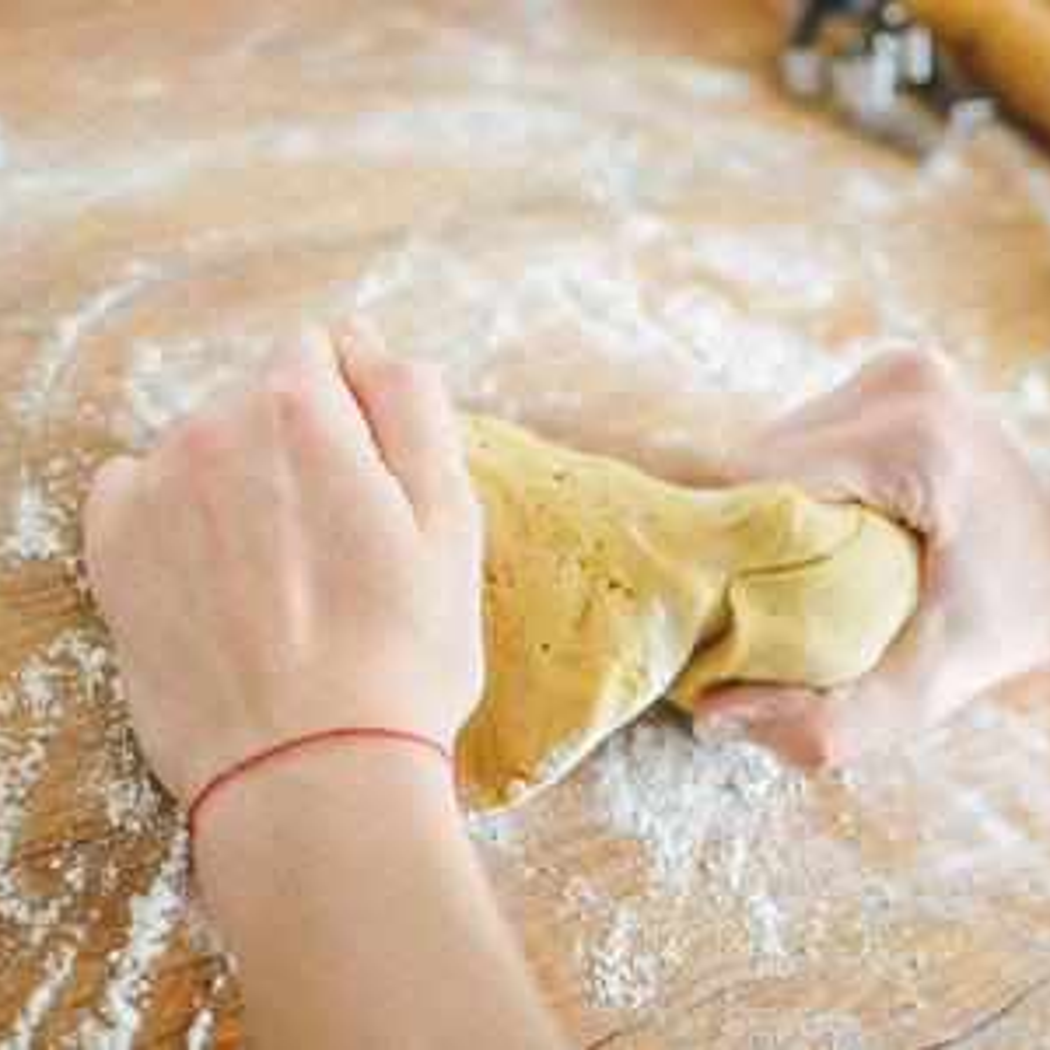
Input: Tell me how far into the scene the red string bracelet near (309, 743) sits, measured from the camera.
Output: About 0.294 m
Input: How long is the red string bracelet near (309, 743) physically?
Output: About 0.058 m
